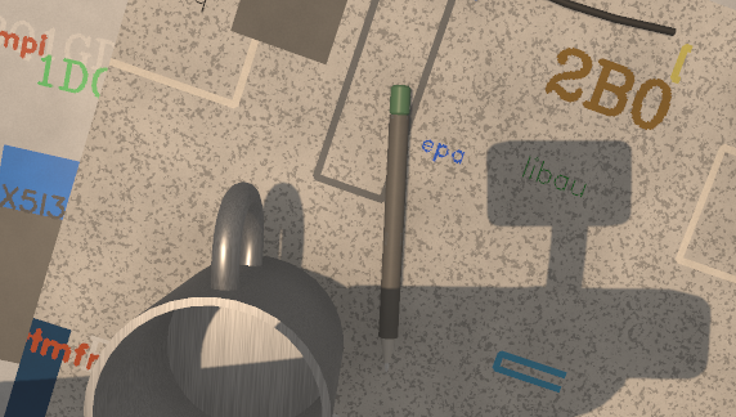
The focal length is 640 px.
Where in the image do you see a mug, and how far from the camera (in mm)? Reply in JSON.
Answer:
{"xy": [220, 385], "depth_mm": 303}

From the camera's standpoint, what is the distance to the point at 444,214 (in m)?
0.297

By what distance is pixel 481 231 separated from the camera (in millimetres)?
298

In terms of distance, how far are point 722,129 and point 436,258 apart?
14.4 cm

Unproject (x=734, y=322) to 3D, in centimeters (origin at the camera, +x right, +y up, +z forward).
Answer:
(17.4, -5.4, 30.0)

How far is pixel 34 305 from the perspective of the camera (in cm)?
30.5

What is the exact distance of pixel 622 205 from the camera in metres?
0.295

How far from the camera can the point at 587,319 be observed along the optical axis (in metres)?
0.301

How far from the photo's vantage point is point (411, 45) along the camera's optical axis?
0.290 metres

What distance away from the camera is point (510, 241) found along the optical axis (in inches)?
11.73

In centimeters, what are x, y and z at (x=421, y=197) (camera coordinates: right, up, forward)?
(2.5, 0.5, 29.6)

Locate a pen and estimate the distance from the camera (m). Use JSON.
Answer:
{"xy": [394, 219], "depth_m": 0.288}

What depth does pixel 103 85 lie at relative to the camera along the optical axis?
294 mm
